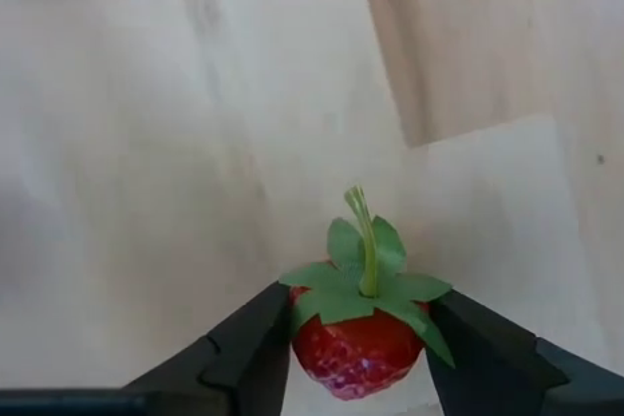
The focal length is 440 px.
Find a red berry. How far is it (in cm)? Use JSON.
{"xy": [358, 353], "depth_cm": 8.7}
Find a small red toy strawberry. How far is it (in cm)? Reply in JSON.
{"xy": [364, 327], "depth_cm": 8.9}
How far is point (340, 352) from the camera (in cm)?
8.8
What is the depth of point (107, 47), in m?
0.098
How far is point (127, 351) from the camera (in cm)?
10.5
